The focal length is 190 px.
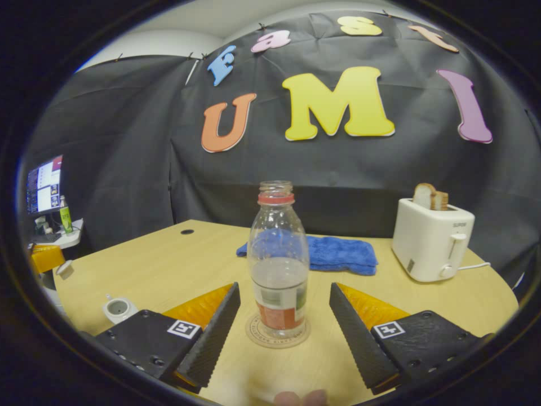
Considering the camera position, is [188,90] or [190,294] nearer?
[190,294]

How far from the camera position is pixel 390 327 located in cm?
5.4

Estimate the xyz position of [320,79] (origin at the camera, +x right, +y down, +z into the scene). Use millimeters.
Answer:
(172, -522, 501)

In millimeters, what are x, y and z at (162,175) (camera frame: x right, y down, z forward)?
(-723, -211, 1030)

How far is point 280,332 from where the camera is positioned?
17.9 centimetres

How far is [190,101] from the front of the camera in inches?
37.61

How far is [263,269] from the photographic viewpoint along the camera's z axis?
152 mm

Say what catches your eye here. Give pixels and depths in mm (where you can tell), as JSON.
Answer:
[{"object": "black cloth wall", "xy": [110, 141]}, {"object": "wooden table", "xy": [178, 265], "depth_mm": 433}]

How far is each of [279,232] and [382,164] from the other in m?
0.46

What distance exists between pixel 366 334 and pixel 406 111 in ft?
2.00

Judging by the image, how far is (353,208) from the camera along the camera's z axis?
1.712 feet

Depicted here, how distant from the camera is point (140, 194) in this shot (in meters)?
0.92

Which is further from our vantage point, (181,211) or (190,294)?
(181,211)

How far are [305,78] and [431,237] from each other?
0.71m

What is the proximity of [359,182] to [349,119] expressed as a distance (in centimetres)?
23.3

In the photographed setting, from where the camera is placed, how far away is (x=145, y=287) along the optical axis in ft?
1.04

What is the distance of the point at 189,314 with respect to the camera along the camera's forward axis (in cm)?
8.6

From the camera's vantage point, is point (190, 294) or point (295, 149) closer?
point (190, 294)
